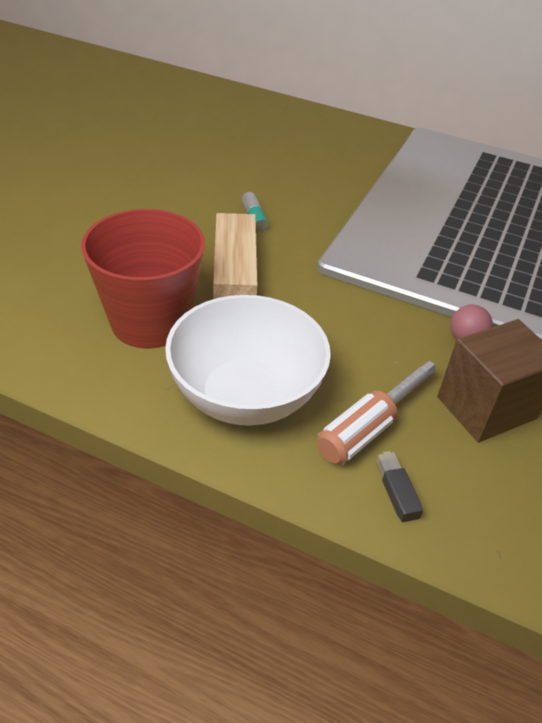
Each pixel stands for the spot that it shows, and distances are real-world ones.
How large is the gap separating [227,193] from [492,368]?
36.2 cm

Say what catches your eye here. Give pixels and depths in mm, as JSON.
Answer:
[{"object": "ball", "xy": [470, 320], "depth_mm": 540}, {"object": "screwdriver", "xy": [366, 419], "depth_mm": 463}]

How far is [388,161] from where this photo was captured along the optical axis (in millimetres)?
775

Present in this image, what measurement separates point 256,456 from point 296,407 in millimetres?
45

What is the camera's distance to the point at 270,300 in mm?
515

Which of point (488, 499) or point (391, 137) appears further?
point (391, 137)

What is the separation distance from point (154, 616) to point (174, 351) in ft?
2.65

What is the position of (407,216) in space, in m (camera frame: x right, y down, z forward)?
(0.134, -0.142, 0.674)

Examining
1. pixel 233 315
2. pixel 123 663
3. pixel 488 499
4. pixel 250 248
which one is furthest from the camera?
pixel 123 663

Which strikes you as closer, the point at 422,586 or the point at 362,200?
the point at 422,586

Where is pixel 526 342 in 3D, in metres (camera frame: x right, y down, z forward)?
(0.177, -0.013, 0.477)

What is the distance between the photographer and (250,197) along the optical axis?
0.68m

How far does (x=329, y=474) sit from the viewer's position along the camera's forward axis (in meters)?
0.46

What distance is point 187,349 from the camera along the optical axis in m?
0.50

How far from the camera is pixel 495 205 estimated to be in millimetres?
699

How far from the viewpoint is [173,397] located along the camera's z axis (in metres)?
0.50

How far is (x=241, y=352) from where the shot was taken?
528 mm

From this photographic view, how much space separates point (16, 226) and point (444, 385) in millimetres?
415
